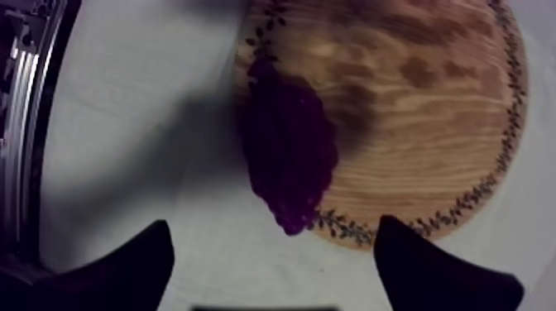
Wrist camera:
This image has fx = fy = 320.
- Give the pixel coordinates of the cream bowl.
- This photo doesn't show any cream bowl.
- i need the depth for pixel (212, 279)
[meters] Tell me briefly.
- Estimated at 0.281 m.
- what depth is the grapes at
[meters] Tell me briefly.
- Approximately 0.207 m.
